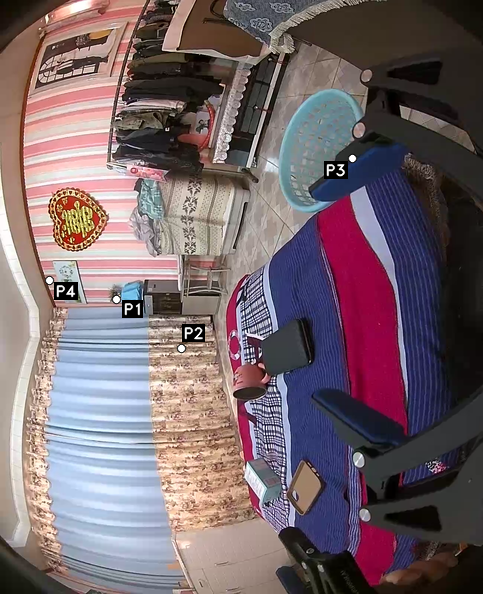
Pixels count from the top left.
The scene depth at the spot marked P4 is 2.42 meters.
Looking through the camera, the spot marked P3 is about 0.07 meters away.
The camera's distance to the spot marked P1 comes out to 2.86 meters.
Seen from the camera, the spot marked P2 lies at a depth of 2.89 meters.
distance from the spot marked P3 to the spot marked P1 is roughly 3.34 meters
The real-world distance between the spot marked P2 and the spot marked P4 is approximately 2.22 meters.
